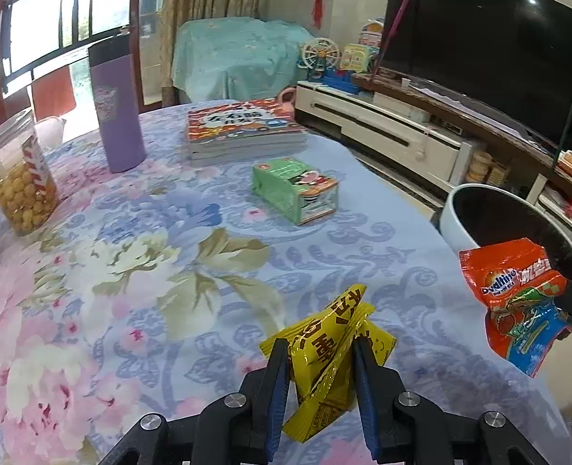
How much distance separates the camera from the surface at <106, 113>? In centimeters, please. 31.9 cm
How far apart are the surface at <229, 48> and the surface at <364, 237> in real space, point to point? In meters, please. 2.018 m
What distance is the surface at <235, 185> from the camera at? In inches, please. 13.5 in
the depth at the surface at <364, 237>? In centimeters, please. 26.8 cm
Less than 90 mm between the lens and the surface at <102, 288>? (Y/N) N
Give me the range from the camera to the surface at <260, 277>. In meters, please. 0.228 m
